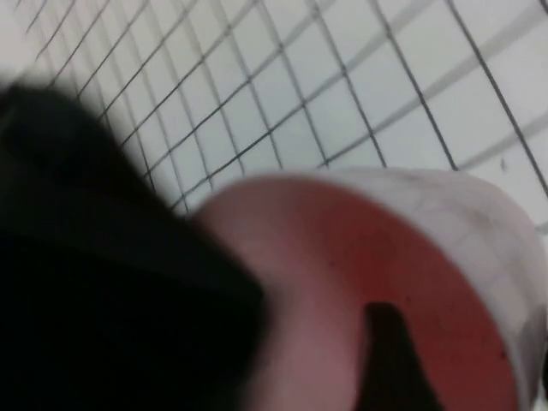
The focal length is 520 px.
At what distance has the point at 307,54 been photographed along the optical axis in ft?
1.474

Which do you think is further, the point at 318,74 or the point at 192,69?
the point at 192,69

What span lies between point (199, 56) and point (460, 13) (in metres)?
0.268

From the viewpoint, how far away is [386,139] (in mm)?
397

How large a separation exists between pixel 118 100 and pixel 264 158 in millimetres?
246

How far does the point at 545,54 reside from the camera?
1.069 feet

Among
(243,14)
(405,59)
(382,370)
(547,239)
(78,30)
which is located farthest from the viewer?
(78,30)

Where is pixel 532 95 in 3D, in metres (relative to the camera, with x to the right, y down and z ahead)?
(0.163, -0.076, 0.328)

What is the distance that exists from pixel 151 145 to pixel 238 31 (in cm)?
15.9

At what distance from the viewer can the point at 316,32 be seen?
44.6 cm

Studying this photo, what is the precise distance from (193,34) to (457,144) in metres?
0.313

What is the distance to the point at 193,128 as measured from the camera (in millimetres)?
532

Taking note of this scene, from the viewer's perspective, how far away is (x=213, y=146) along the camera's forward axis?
1.682 feet

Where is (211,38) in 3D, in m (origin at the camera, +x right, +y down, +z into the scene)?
(-0.061, -0.182, 0.529)

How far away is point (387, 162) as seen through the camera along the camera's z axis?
394 millimetres

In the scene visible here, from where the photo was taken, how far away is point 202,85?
530 mm

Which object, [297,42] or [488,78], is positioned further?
[297,42]
